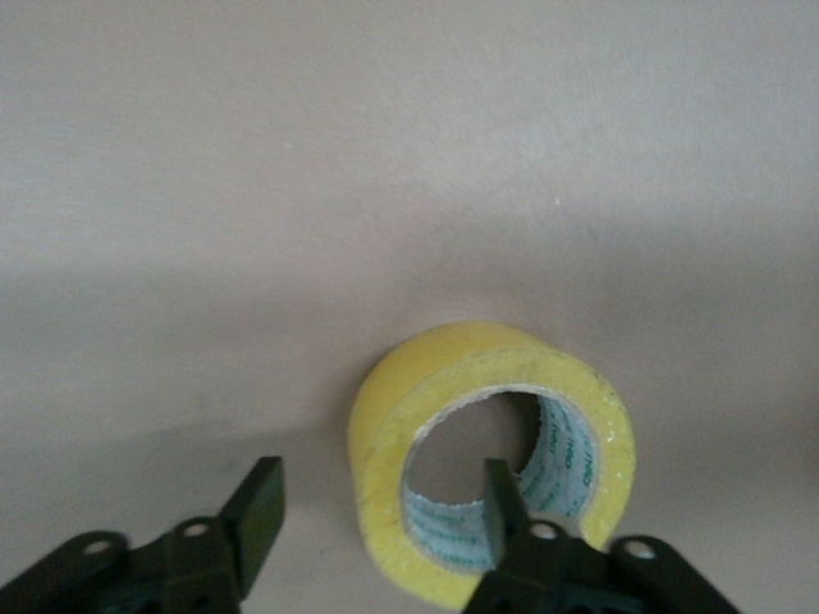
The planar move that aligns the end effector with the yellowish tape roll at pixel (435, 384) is 0.7 in right and 1.5 in up.
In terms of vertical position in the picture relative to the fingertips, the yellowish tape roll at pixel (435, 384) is further up.
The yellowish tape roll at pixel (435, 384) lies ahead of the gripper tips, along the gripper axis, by 0.2 in.
